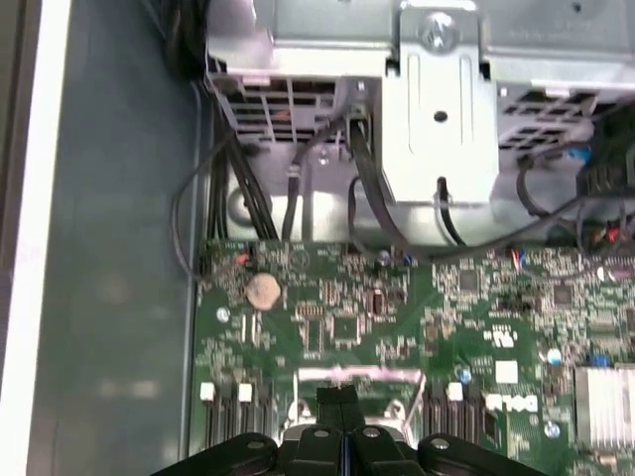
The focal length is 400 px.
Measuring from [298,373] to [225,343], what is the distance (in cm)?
4.6

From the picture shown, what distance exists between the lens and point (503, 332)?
9.21 inches

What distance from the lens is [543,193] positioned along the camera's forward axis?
0.257 m

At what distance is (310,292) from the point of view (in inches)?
9.22

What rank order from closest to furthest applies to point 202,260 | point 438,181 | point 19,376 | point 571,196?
point 19,376 < point 438,181 < point 202,260 < point 571,196

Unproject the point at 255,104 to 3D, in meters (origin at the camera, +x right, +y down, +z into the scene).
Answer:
(-0.030, -0.068, 0.195)

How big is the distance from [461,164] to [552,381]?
15.8 cm

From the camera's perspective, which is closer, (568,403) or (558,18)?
(558,18)

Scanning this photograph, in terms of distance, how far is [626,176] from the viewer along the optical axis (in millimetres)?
169

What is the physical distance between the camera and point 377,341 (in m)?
0.232

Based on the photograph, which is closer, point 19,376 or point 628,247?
point 19,376

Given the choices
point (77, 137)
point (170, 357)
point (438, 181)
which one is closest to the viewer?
point (77, 137)

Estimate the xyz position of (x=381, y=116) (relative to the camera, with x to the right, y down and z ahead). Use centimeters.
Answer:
(2.7, -5.2, 16.3)

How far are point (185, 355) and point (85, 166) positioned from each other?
0.434ft

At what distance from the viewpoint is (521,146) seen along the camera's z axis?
24.3 cm

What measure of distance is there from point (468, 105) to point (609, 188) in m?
0.081

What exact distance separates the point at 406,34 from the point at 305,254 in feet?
0.417

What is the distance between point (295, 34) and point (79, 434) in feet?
0.543

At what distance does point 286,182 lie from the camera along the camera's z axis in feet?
0.843

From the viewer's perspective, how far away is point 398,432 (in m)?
0.116

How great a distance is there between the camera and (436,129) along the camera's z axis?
161 millimetres

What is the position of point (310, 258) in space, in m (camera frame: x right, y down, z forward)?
(-0.003, 0.010, 0.236)
